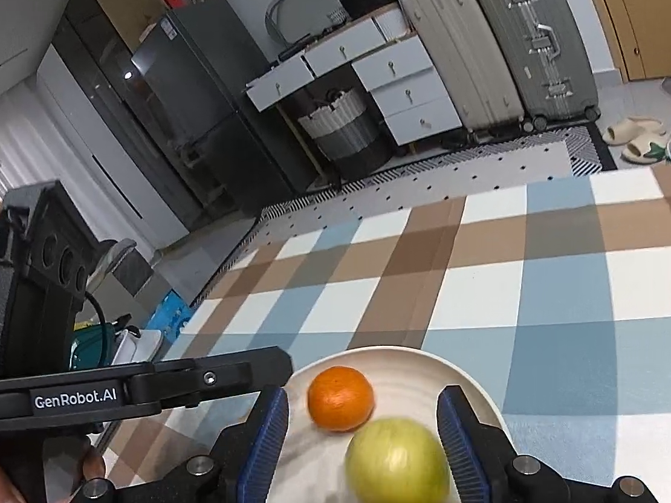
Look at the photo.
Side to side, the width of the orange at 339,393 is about 3.6cm.
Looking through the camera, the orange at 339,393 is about 19.4cm away.
